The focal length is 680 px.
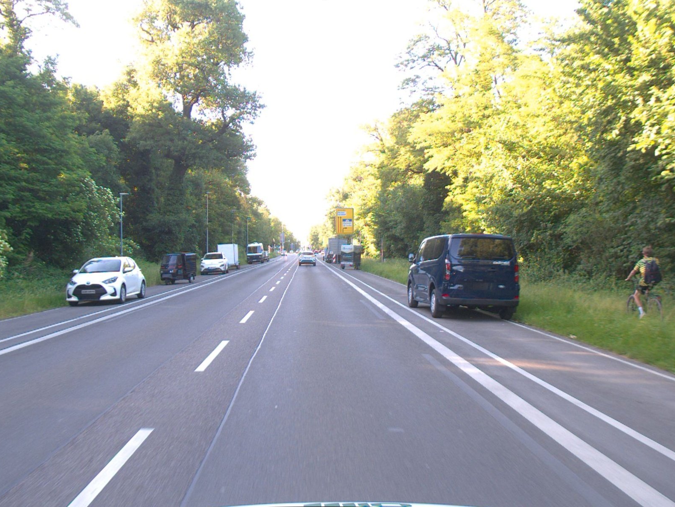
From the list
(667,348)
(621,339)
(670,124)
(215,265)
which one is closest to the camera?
(667,348)

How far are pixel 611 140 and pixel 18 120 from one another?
24.5 metres

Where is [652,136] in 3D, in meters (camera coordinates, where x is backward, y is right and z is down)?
(-17.17, 7.84, -2.79)

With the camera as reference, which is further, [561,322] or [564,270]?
[564,270]

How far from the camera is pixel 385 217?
74.5m

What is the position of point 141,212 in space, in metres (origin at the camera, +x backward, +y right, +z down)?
(-65.21, -18.89, -3.72)

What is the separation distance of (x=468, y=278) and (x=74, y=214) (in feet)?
71.6

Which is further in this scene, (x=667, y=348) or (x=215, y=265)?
(x=215, y=265)

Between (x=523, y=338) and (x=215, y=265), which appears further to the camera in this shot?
(x=215, y=265)

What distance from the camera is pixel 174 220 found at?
200 feet

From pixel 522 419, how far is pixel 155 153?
62.7 m

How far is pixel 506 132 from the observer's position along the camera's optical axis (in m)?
30.7

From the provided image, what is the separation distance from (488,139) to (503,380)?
72.9 feet

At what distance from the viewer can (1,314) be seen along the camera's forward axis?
17893mm

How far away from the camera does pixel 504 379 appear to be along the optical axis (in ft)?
28.2

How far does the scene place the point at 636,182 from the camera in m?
18.7

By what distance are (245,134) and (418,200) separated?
17.2 metres

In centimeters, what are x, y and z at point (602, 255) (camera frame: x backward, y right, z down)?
(-2605, 1003, 9)

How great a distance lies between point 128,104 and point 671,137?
183ft

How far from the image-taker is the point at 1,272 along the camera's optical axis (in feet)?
87.9

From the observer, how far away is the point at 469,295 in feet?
52.5

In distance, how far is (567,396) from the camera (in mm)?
7625

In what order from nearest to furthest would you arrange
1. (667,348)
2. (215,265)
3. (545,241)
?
(667,348), (545,241), (215,265)
